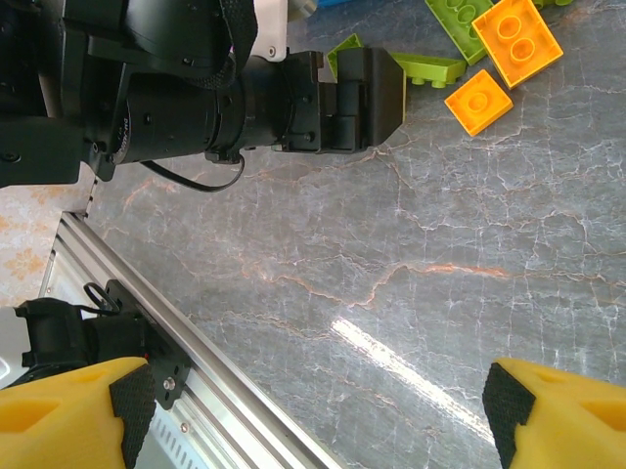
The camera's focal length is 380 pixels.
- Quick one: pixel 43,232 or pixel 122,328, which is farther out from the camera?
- Pixel 43,232
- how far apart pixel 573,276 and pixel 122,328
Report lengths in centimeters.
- 43.8 cm
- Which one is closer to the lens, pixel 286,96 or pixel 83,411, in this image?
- Pixel 83,411
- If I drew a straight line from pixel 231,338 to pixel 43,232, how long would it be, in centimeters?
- 47.0 cm
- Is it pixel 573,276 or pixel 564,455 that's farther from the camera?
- Pixel 573,276
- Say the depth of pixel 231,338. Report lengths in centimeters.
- 39.3 cm
